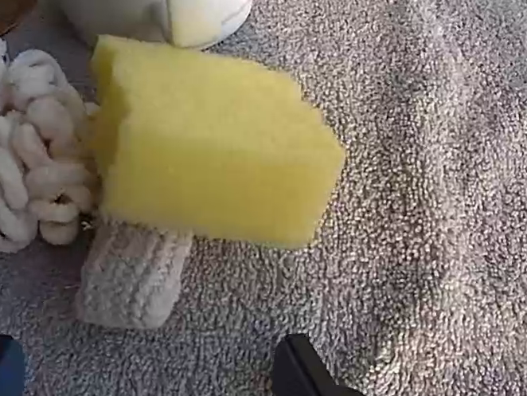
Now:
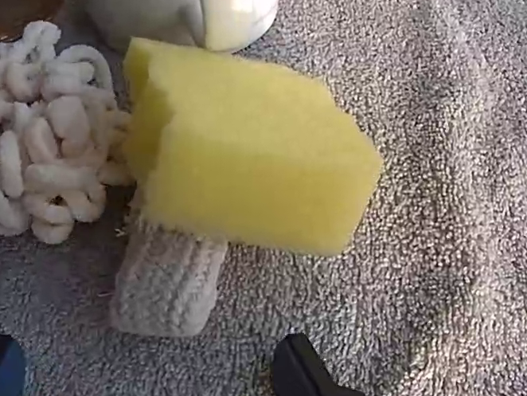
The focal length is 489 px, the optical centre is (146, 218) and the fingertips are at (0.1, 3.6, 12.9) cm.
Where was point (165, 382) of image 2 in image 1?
[130, 373]
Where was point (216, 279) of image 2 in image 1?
[180, 272]
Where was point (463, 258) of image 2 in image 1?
[432, 252]
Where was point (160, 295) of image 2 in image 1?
[122, 287]
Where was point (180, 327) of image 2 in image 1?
[141, 319]
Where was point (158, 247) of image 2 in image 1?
[122, 240]
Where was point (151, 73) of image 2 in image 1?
[115, 71]
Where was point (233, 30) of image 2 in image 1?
[201, 26]
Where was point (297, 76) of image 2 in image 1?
[267, 71]
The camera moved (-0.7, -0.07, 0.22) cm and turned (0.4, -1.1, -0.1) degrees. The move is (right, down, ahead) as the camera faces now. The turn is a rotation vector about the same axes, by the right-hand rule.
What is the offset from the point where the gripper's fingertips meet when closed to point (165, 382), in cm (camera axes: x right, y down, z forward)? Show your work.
In image 1: (130, 373)
Lens distortion: small
Without the rotation = (130, 373) rotated by (-0.4, 1.1, 0.1) degrees = (139, 377)
Shift in x = 139 - 165 = -26 px
Pixels from centre = 139 - 146 = -7 px
Depth = (focal length * move right - pixels from centre * move ahead) / shift = (489 * (-0.7) - (-7) * 0.22) / (-26) = (-342.3 - (-1.54)) / (-26) = -340.76 / (-26) = 13.1 cm
Right of the camera ≈ 0.5 cm
Down from the camera ≈ 4.6 cm
From the fingertips = (right, down, depth) - fingertips = (0.5, 4.6, 13.1) - (0.1, 3.6, 12.9) = (0.4, 1.0, 0.2) cm
If I closed now, would that point be between the fingertips? yes
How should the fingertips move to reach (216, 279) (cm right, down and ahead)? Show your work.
In image 1: (180, 272)
Lens distortion: small
Without the rotation = (180, 272) rotated by (-0.4, 1.1, 0.1) degrees = (189, 276)
Shift in x = 189 - 216 = -27 px
Pixels from centre = 189 - 146 = 43 px
Depth = (focal length * move right - pixels from centre * move ahead) / shift = (489 * (-0.7) - 43 * 0.22) / (-27) = (-342.3 - 9.46) / (-27) = -351.76 / (-27) = 13.0 cm
Right of the camera = (x - centre x) * depth / focal length = (216 - 146) * 13.0 / 489 = 1.9 cm
Down from the camera = (y - centre y) * depth / focal length = (279 - 218) * 13.0 / 489 = 1.6 cm
From the fingertips = (right, down, depth) - fingertips = (1.9, 1.6, 13.0) - (0.1, 3.6, 12.9) = (1.8, -2.0, 0.1) cm
If I closed now, would that point be between the fingertips? no
